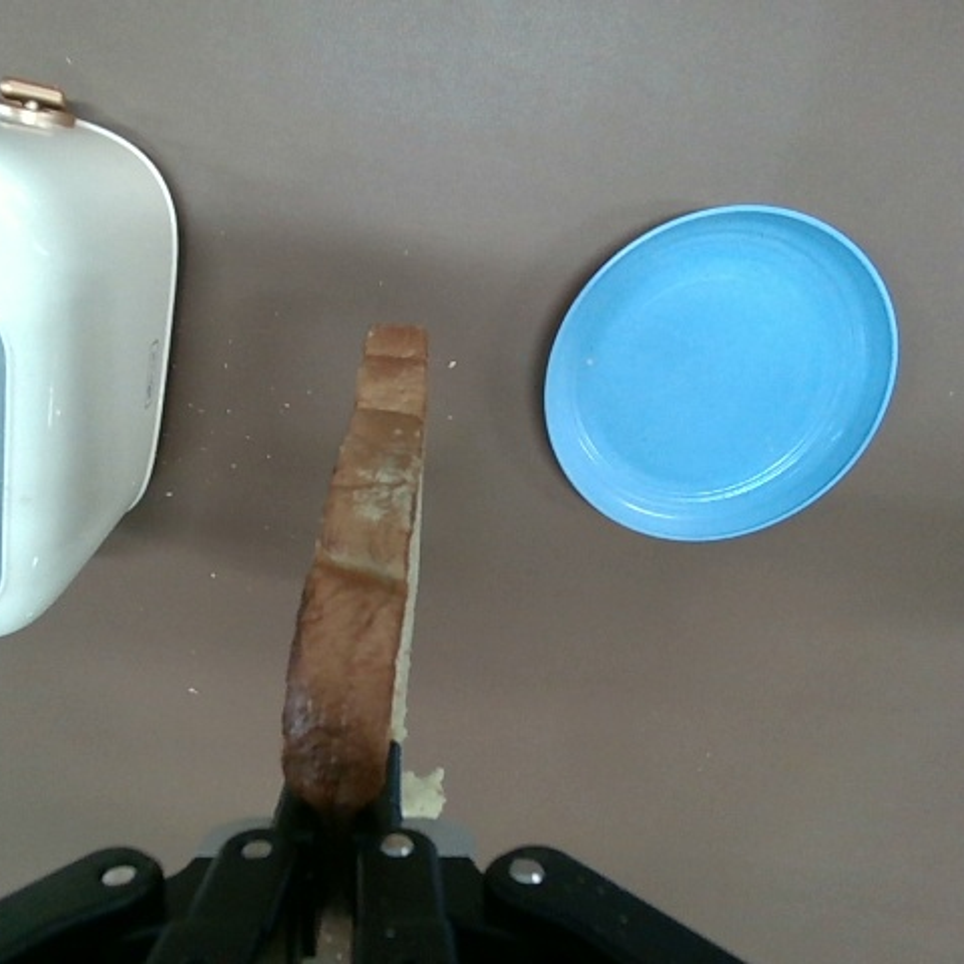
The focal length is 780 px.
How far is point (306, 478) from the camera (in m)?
0.50
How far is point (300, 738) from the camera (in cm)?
12.2
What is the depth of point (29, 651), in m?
0.56
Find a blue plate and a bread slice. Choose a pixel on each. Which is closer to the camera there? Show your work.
Blue plate: at (724, 360), depth ~ 45.5 cm
Bread slice: at (350, 653), depth ~ 12.3 cm
Comparison: 12.3 < 45.5
Closer to the camera: bread slice
